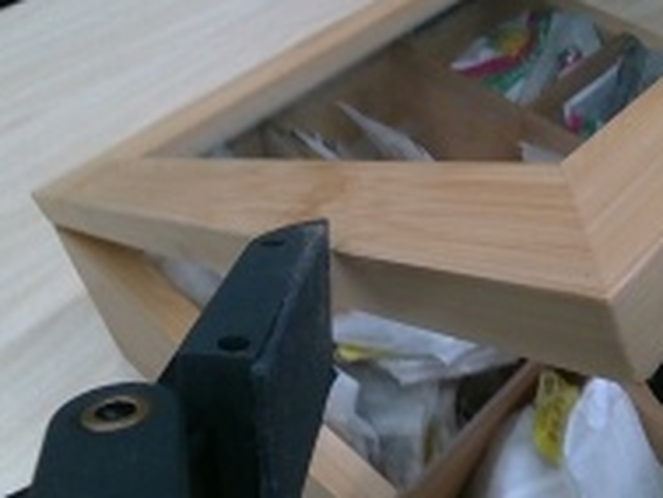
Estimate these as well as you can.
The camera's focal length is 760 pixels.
Give me the depth of pixel x=412, y=398. Roughly is fine.
Answer: 21cm.
depth check: pixel x=131, y=43 beyond pixel x=99, y=454? Reply YES or NO.
Answer: YES.
Relative to the camera, is pixel x=240, y=401 farther off than pixel x=331, y=436? Reply YES or NO.
Answer: NO.
How far is pixel x=412, y=398 from pixel x=57, y=57? Roughly is fine.
Answer: 34cm.
Which one is closer up, pixel x=612, y=170 or pixel x=57, y=57?
Answer: Pixel x=612, y=170.
How far is pixel x=612, y=170 to pixel x=331, y=436? Roughly is fine.
Answer: 13cm.
